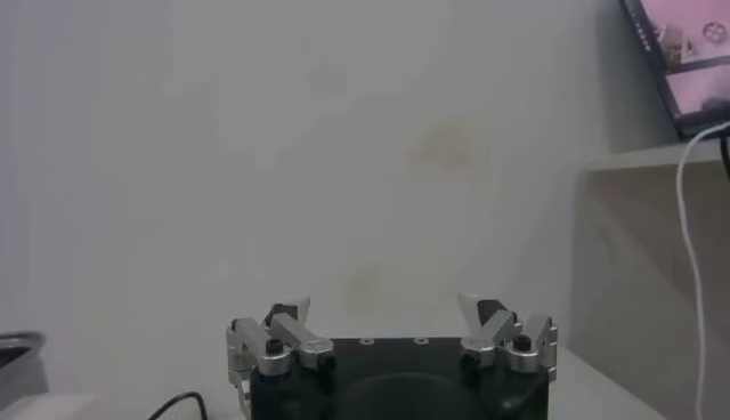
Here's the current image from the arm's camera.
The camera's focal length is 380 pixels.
**Question:** Does the surface at (647, 46) sit beyond the 40 cm mark from the camera? Write 1 for yes and 0 for no.
**Answer:** 1

**Question:** what is distance of the surface at (463, 112) to the camera
Give it in cm.
**Answer:** 55.2

**Question:** Work out how far the surface at (707, 164) is from the camera's viewpoint. Give it in cm.
**Answer:** 39.6

